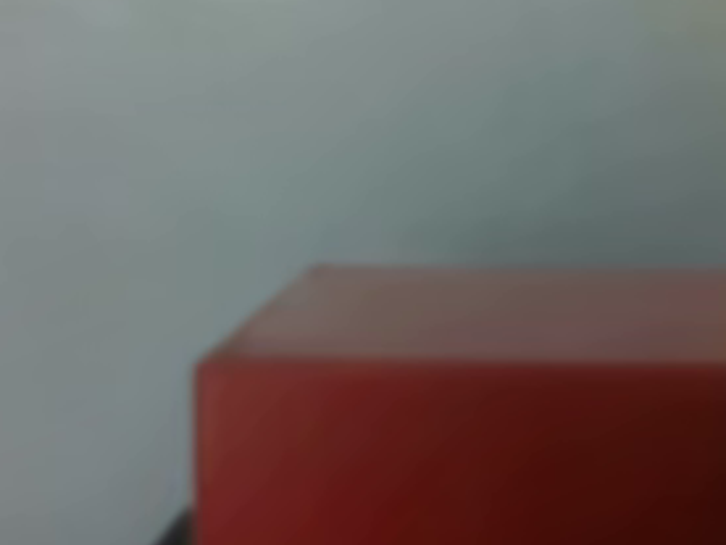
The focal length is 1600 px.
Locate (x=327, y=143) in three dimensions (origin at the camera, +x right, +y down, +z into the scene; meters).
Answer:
(-0.005, -0.017, 0.212)

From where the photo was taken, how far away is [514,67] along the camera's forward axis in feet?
0.693

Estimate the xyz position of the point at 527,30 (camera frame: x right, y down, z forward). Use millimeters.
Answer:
(22, -32, 210)

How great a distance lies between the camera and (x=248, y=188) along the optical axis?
21.3 centimetres

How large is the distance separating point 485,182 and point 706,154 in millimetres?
30

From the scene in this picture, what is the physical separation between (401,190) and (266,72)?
24mm

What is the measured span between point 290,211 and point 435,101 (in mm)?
24

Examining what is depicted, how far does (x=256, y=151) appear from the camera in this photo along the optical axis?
21.2 centimetres

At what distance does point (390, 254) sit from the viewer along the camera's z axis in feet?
0.705

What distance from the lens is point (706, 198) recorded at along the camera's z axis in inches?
8.46

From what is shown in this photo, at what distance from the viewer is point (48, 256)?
21.4 cm

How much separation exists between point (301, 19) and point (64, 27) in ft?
0.100

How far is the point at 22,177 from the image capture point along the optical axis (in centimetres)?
21.2

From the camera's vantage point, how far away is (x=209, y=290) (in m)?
0.214

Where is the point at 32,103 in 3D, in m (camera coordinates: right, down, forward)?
(-0.043, -0.022, 0.211)

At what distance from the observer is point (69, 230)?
21.3 cm
